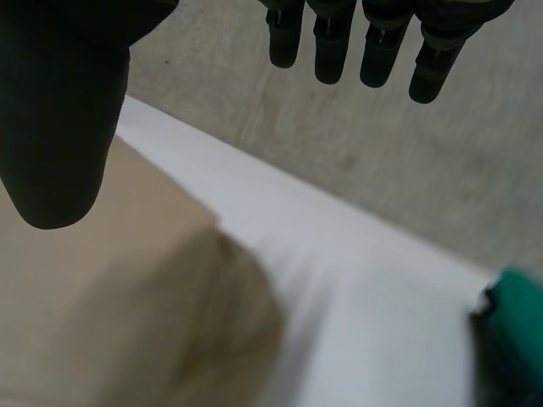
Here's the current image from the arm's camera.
Input: Please estimate how far point (x=442, y=222) lies from point (x=350, y=188).
A. 17.0 centimeters
B. 9.6 centimeters
Output: A. 17.0 centimeters
Input: Estimate the distance between the camera and point (x=341, y=183).
A. 35.6 centimeters
B. 195.9 centimeters
C. 111.0 centimeters
D. 62.9 centimeters
Output: D. 62.9 centimeters
Input: Please tell me the depth of point (x=299, y=146) as seen from the camera.
A. 18.9 centimeters
B. 63.7 centimeters
C. 116.9 centimeters
D. 34.7 centimeters
Output: B. 63.7 centimeters
Input: For my depth test, please say which of point (x=350, y=188) and point (x=523, y=371) is the farther object.
A. point (x=350, y=188)
B. point (x=523, y=371)
Output: A. point (x=350, y=188)
